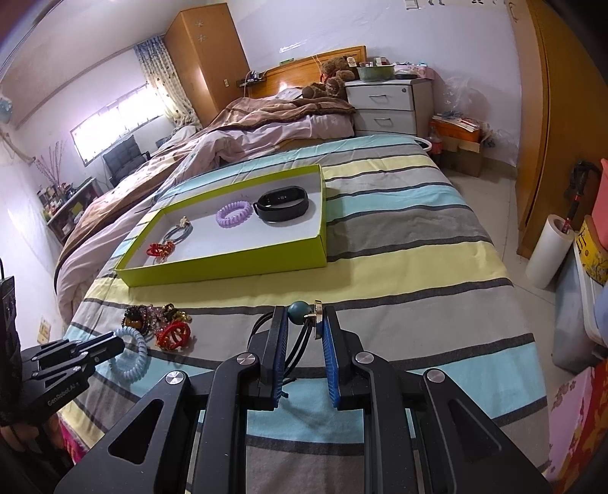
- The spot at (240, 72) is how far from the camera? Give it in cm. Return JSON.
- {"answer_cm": 191.5}
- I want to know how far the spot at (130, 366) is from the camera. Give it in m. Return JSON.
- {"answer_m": 0.166}
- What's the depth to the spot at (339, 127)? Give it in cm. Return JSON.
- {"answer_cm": 113.0}
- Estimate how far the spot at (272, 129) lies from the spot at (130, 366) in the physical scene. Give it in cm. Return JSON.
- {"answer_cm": 106.3}
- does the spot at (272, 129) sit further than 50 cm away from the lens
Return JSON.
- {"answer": true}
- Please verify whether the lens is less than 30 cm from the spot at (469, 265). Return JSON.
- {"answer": true}
